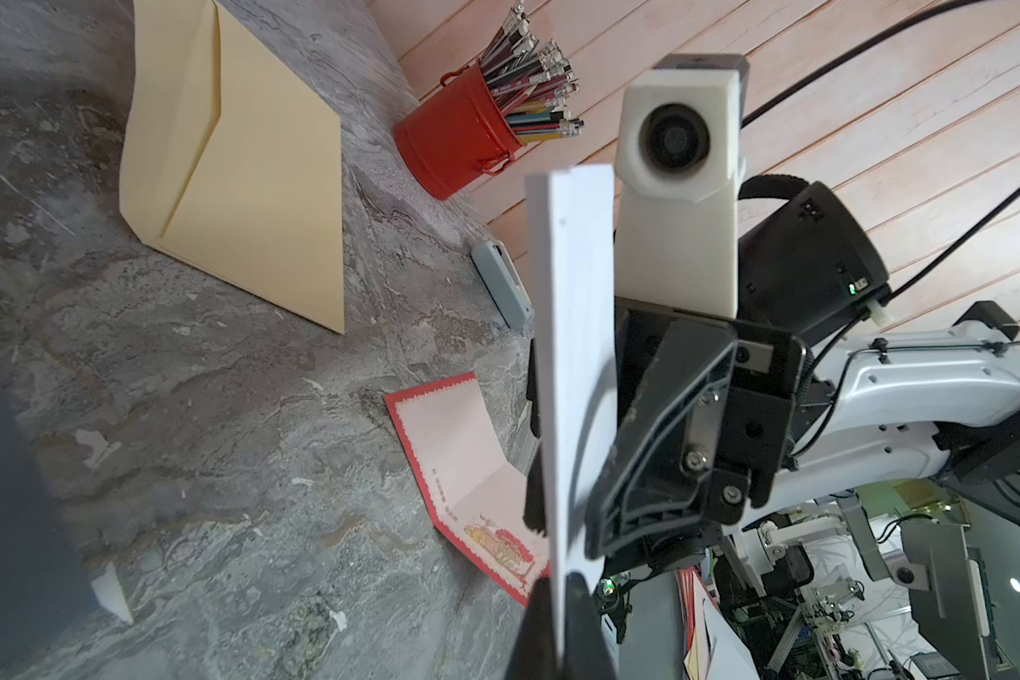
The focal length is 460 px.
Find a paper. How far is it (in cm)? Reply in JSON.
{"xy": [475, 488], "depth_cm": 35.9}
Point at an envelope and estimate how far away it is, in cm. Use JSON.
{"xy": [232, 135], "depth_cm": 28.3}
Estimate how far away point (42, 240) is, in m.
0.176
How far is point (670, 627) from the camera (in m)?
0.611
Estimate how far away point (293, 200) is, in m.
0.306
